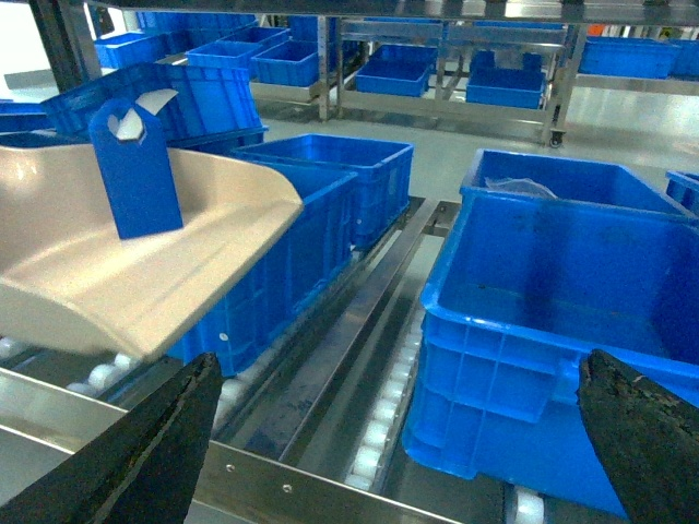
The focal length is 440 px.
Relative to the camera, the tray at 98,273 sits at a depth of 333 millimetres.
Of point 22,396 and point 410,204, nearest the camera position is point 22,396.
Point 105,97 sits 897 millimetres from the camera.
